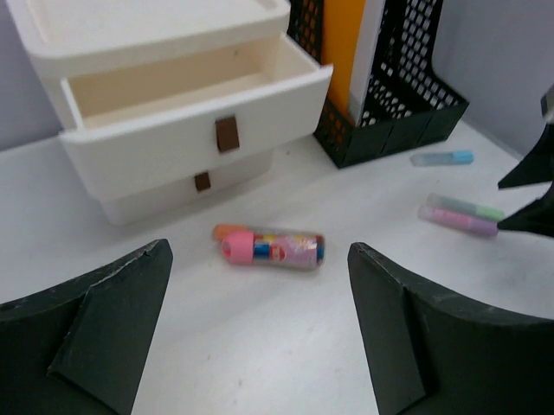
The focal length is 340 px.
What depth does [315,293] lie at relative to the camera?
0.44 meters

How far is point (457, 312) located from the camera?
0.07 m

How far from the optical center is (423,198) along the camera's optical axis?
55.7cm

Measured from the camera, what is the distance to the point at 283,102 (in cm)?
34.1

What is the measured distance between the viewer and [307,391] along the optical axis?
0.37 metres

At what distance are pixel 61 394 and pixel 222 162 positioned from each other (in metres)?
0.30

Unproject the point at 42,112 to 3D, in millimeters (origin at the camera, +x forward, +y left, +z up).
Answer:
(548, 371, 160)

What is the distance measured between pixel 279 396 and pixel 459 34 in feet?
2.58

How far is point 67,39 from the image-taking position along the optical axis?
0.31m

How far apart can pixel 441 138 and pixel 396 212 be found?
22.1cm

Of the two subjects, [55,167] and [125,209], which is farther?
[55,167]

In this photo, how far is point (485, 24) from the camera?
670mm

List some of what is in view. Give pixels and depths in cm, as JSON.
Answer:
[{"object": "tube", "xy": [275, 247], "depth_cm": 43.5}]

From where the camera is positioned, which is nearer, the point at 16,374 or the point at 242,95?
the point at 16,374

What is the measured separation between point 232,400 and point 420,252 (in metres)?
0.32

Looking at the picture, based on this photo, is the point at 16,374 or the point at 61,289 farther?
the point at 61,289

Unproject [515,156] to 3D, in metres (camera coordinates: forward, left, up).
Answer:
(0.641, -0.468, 0.103)

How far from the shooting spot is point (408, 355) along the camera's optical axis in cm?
8.5
